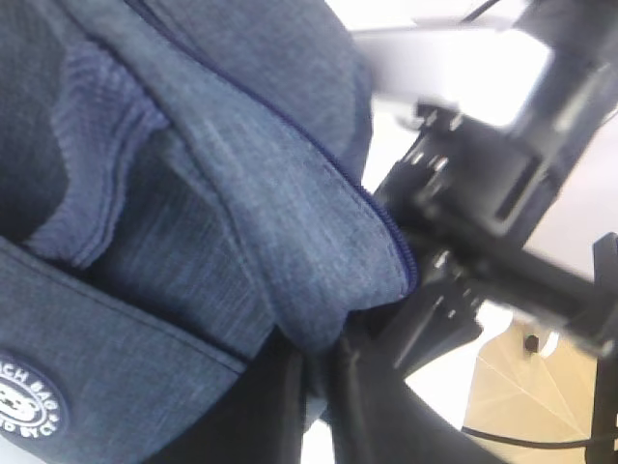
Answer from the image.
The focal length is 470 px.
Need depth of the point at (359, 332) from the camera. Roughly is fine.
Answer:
about 10 centimetres
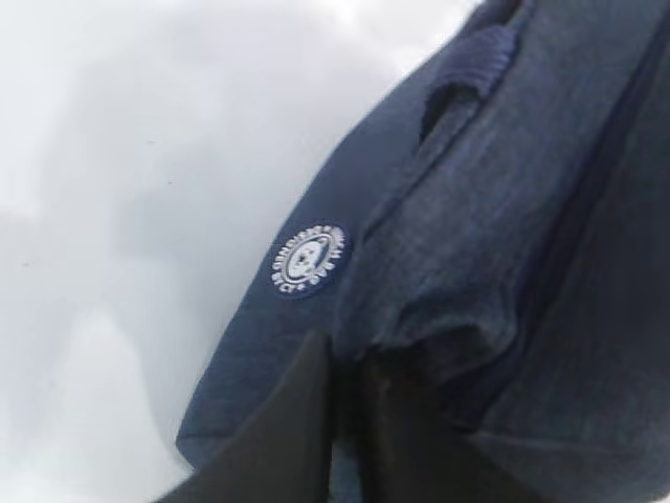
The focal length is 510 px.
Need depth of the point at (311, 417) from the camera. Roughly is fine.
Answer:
about 8 centimetres
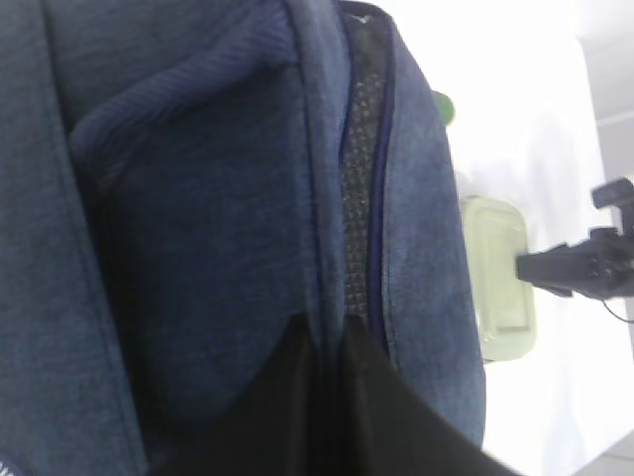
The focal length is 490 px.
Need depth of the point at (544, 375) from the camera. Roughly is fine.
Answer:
about 52 centimetres
